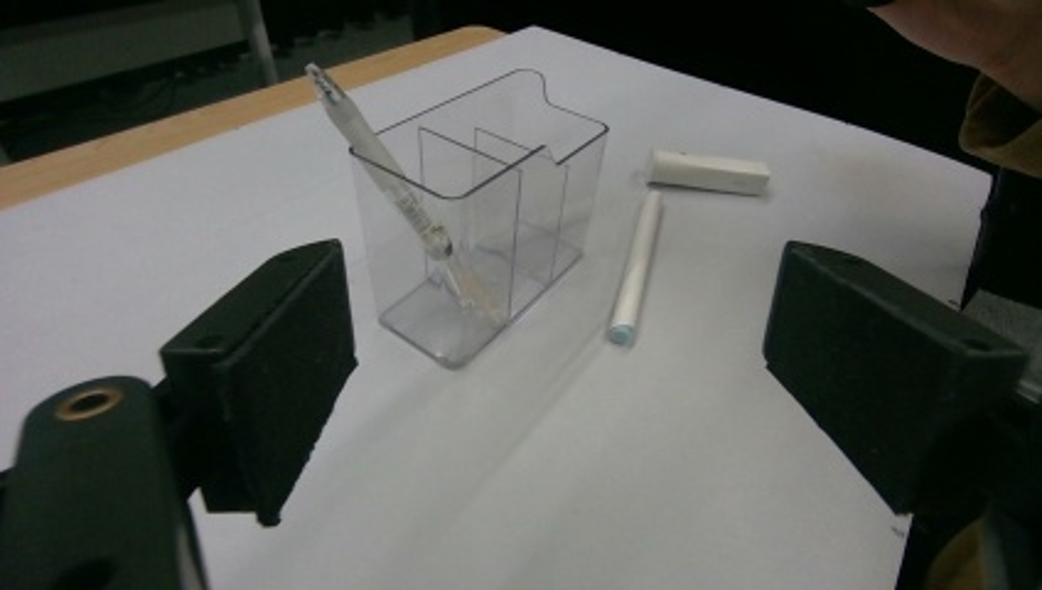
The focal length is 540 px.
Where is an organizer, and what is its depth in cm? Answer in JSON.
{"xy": [492, 202], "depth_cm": 22.0}
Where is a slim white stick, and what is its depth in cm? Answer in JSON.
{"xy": [642, 249], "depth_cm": 33.3}
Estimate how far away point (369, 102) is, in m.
0.485
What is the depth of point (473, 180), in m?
0.249
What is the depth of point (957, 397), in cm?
7.0
